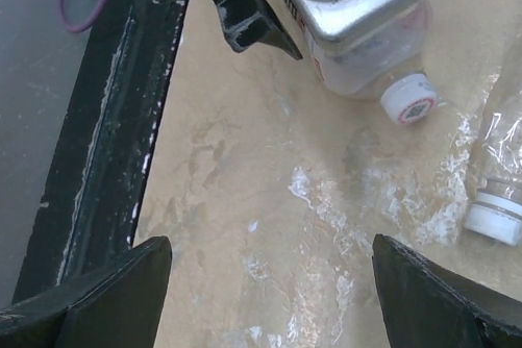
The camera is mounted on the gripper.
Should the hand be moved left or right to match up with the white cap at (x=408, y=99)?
right

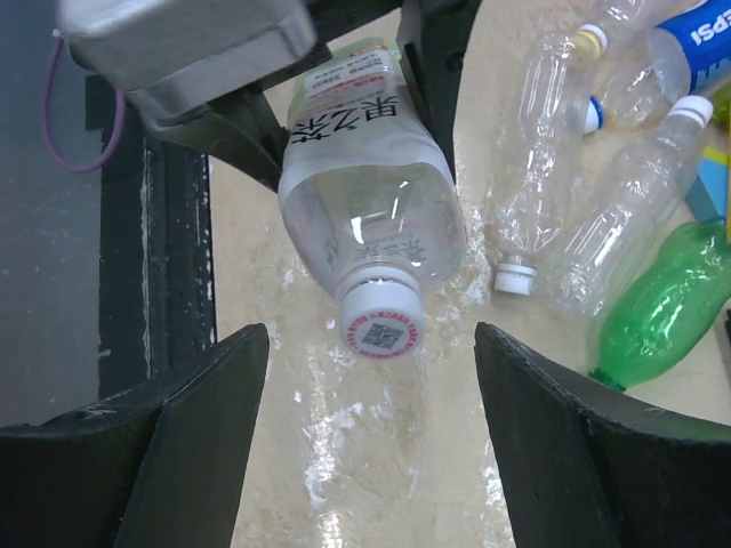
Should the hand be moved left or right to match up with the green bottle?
right

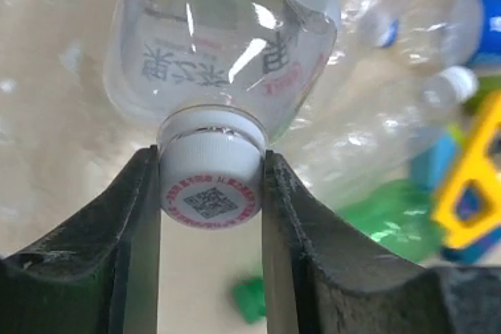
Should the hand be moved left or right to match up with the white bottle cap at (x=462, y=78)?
right

